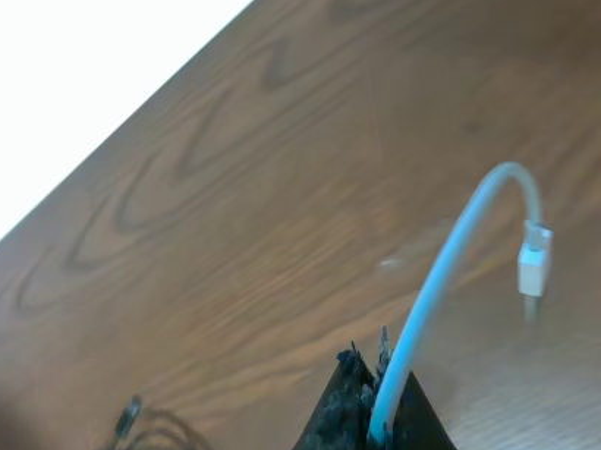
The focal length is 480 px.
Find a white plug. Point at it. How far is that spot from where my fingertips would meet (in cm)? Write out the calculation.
Where the fingertips would meet: at (360, 397), depth ≈ 9.5 cm
White plug: at (534, 260), depth ≈ 33.6 cm
Ahead = object depth − fingertip depth = 33.6 − 9.5 = 24.1 cm
Right of the fingertips ≈ 12.2 cm
Down from the fingertips ≈ -0.9 cm
Straight-line distance = √(ahead² + right² + down²) = √(24.1² + 12.2² + (-0.9)²) = 27.0 cm
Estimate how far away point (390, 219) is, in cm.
39.4
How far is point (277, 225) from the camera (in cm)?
44.2
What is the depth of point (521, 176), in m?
0.348
